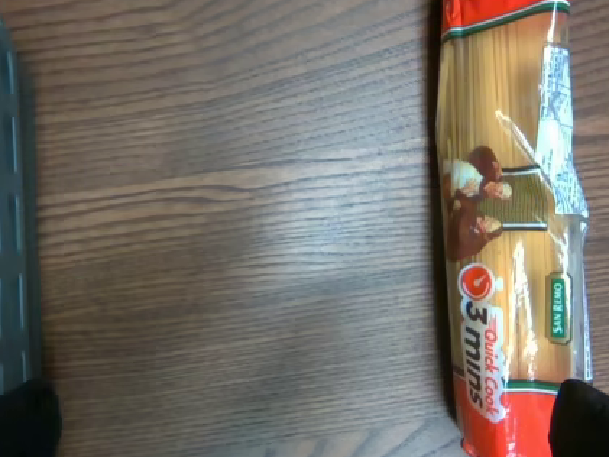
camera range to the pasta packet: 22 centimetres.
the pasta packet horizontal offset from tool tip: Right by 10 centimetres.
